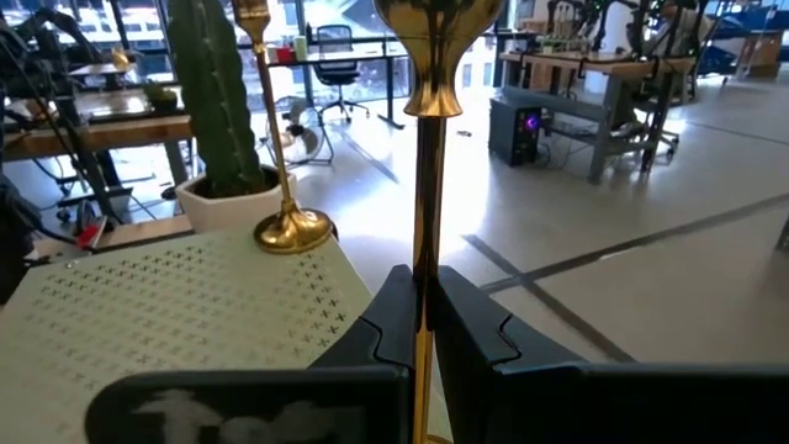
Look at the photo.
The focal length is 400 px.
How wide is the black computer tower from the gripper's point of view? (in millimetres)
405 mm
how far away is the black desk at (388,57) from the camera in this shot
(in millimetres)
4456 mm
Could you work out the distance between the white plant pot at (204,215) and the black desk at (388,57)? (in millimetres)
4389 mm
